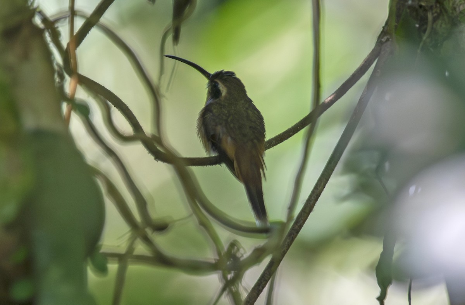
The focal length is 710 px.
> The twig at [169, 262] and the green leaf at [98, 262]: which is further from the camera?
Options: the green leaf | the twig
the twig
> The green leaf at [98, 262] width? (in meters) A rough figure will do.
0.01 m.
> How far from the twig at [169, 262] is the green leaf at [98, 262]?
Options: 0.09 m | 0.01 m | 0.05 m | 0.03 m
0.09 m
